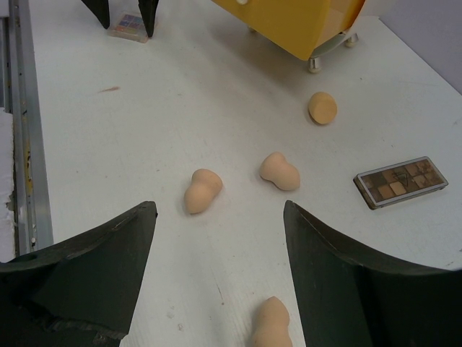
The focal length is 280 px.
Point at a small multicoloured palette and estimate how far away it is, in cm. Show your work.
Position in the image: (390, 184)
Opposite edges: (395, 164), (406, 199)
Size in the image = sqrt((406 - 395)^2 + (199 - 164)^2) = 37 px
Actual size: about 5.4 cm
Depth = focal length * actual size / size in the image = 280 * 5.4 / 37 = 40.9 cm
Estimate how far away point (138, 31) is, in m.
0.514
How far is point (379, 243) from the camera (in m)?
0.352
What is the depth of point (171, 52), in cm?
50.3
